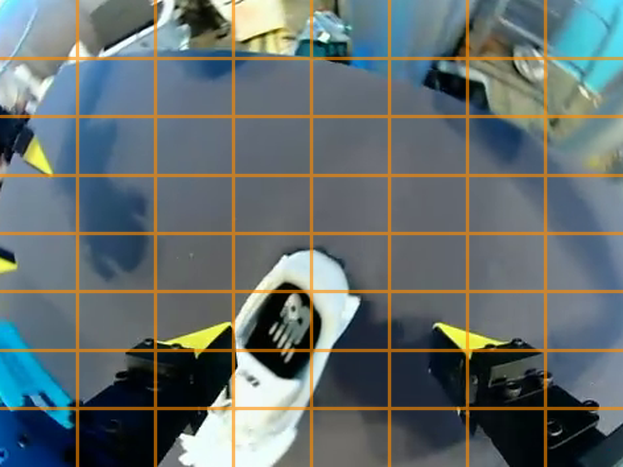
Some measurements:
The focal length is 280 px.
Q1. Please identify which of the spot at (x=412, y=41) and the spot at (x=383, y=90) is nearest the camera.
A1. spot at (x=383, y=90)

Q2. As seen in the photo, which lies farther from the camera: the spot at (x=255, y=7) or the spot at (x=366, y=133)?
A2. spot at (x=255, y=7)

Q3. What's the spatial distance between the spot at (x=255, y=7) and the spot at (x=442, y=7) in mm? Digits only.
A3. 1624

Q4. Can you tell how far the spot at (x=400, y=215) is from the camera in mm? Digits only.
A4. 298

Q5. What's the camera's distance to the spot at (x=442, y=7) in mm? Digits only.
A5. 410

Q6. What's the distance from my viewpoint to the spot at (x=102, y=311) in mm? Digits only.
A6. 299

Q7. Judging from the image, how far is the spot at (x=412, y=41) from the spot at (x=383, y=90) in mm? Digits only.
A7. 351

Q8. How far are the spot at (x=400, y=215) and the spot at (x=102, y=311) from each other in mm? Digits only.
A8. 415

